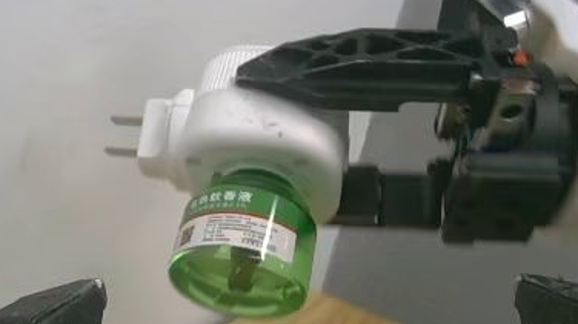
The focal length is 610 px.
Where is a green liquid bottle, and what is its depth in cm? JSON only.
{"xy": [243, 247], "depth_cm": 15.5}
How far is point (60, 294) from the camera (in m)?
0.09
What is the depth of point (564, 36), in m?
0.19
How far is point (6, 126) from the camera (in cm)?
25.0
